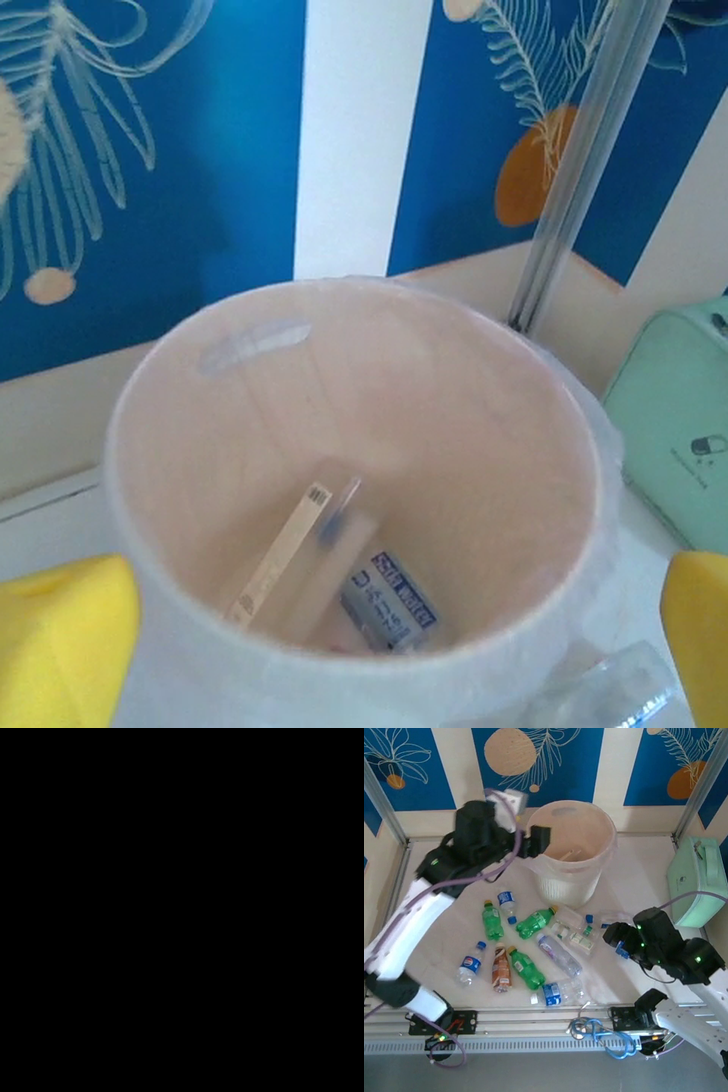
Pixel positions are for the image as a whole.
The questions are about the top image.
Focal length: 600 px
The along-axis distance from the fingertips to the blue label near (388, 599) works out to 29 centimeters.
